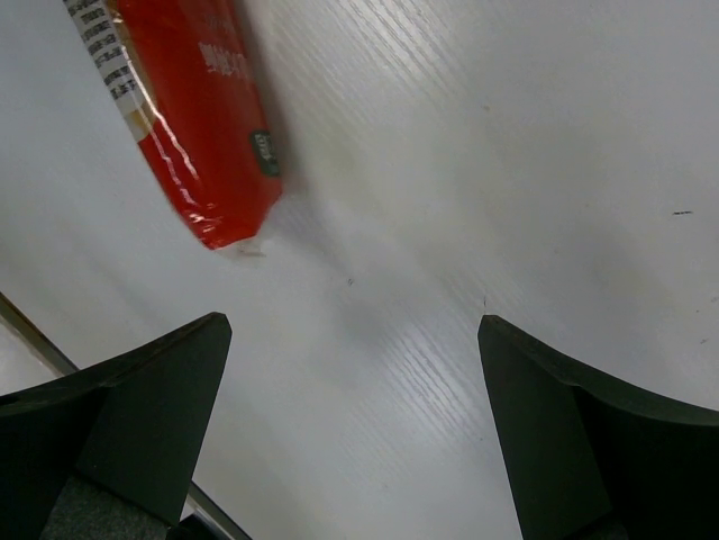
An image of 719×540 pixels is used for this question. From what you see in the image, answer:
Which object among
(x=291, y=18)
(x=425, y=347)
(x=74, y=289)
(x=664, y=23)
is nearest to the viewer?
(x=664, y=23)

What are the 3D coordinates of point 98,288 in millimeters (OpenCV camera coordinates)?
(-168, 13, 270)

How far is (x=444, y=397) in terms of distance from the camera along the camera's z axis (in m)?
0.249

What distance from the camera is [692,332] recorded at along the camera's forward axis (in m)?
0.211

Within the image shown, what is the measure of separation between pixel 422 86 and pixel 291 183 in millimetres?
80

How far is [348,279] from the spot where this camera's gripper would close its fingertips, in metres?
0.088

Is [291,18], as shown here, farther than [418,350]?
No

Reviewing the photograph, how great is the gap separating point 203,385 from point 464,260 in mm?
138

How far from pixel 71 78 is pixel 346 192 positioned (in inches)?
6.23

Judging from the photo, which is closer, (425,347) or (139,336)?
(425,347)

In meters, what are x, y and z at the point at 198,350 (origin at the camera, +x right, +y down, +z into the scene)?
(-0.049, 0.024, 0.125)

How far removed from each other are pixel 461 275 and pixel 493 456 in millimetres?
114

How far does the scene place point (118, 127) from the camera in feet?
0.764

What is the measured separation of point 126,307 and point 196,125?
0.510 feet

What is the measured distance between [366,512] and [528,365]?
0.236m

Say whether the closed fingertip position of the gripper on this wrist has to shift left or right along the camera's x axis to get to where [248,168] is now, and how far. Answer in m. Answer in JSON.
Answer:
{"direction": "left", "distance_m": 0.045}

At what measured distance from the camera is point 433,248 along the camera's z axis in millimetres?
222

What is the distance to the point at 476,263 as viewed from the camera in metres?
0.220

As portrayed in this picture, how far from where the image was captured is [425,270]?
0.743 ft

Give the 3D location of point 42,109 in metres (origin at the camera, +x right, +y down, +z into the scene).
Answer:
(-0.179, -0.086, 0.238)

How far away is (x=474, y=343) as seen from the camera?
235 millimetres

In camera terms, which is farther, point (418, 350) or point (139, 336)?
point (139, 336)

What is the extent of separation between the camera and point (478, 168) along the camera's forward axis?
205 millimetres

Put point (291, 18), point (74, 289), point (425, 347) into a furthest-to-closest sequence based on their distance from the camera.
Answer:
point (74, 289), point (425, 347), point (291, 18)

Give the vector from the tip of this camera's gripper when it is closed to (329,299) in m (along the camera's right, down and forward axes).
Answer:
(-0.016, -0.001, 0.093)

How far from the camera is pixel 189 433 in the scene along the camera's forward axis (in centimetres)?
11.8

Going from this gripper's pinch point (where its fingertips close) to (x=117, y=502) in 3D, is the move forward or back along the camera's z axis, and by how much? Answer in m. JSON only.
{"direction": "back", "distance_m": 0.064}
